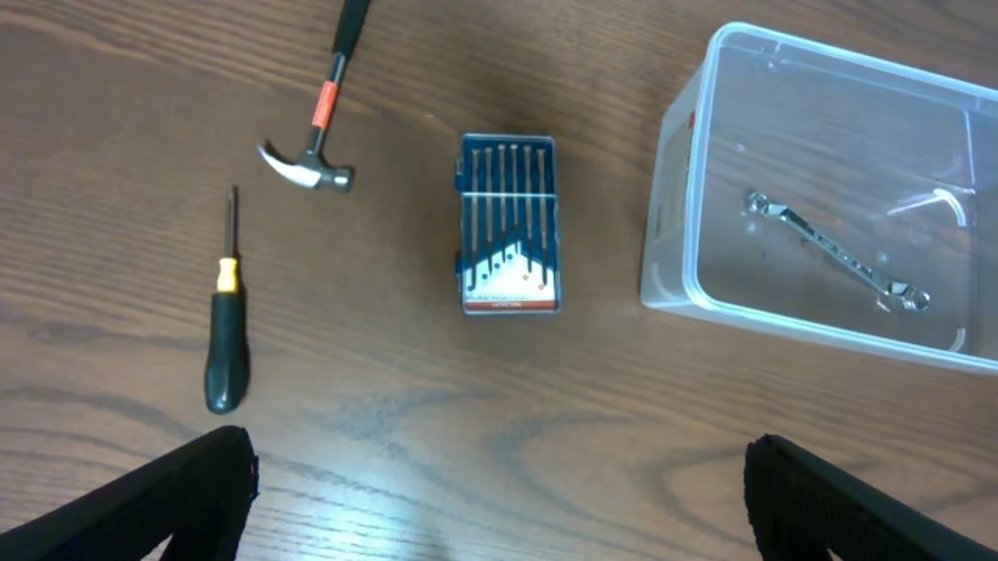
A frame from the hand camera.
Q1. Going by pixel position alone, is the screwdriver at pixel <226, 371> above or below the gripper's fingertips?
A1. above

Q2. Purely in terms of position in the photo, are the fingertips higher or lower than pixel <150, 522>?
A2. higher

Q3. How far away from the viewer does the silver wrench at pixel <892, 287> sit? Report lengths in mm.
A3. 407mm

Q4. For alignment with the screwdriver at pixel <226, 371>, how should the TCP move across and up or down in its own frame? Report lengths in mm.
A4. 174mm left and 119mm down

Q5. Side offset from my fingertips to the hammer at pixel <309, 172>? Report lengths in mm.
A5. 135mm left

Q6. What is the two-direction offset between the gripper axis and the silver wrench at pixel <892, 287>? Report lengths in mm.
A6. 317mm right and 112mm down

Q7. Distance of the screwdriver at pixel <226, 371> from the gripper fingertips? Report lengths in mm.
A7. 282mm

